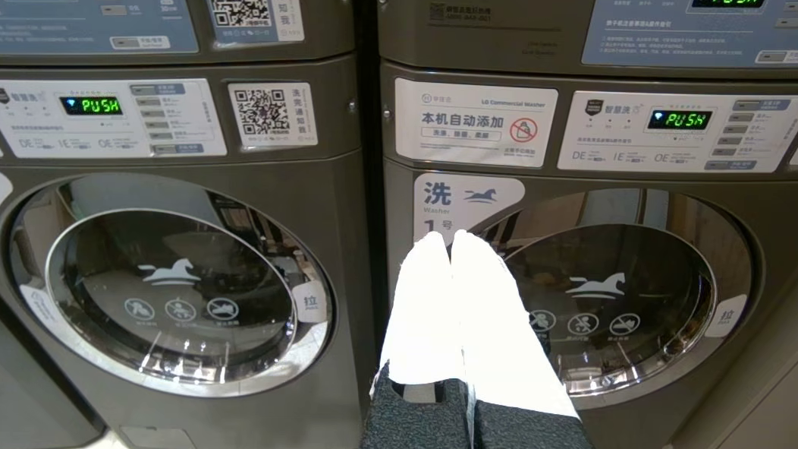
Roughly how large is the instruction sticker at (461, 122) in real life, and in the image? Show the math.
Real size ≈ 19.3 cm
Endpoints: (396, 118), (550, 129)
Size in the image = sqrt((550 - 396)^2 + (129 - 118)^2) = 154 px
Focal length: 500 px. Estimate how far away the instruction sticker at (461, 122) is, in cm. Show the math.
Depth = focal length * real size / size in the image = 500 * 19.3 / 154 = 62.7 cm
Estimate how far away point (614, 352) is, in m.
0.947
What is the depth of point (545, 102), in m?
0.590
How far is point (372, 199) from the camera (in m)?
0.799
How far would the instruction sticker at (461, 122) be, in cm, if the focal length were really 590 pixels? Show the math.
Depth = focal length * real size / size in the image = 590 * 19.3 / 154 = 73.9 cm
